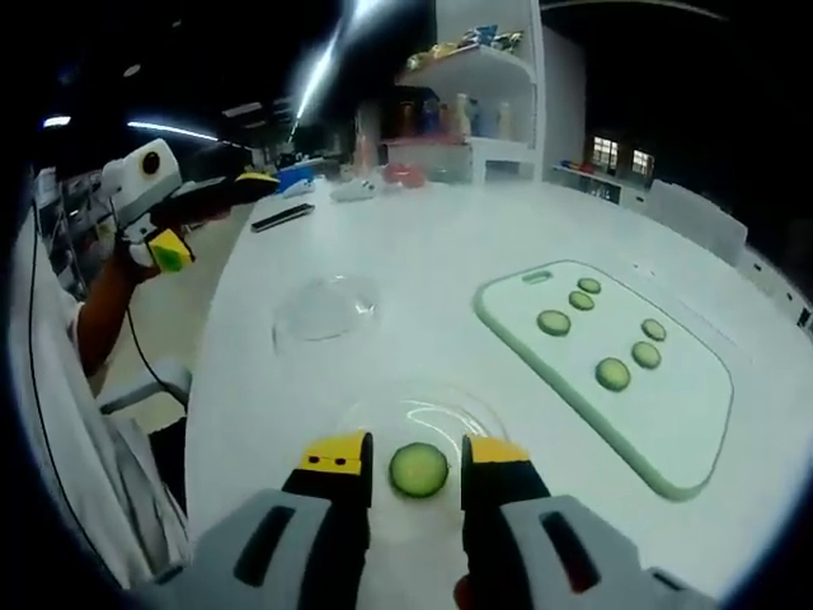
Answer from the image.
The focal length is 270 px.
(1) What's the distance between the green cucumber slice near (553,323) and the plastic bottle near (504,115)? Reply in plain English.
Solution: It comes to 103.9 cm.
